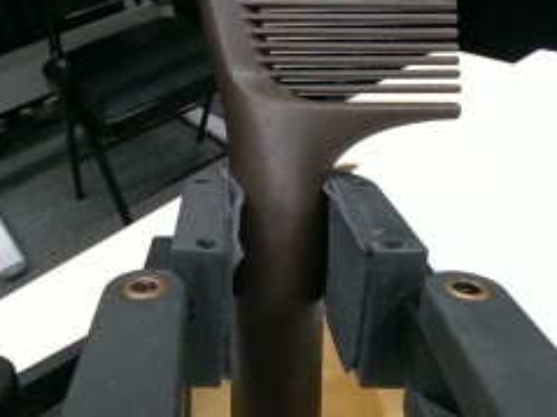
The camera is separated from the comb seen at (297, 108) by 9.8 cm.
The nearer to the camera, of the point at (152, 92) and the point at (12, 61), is the point at (152, 92).
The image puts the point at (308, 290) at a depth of 10.1 cm.
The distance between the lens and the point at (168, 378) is 5.6 cm.
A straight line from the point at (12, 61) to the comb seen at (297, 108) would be 152.9 cm long.
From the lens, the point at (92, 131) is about 103.0 cm away.
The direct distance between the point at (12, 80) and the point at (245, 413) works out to 151.6 cm.
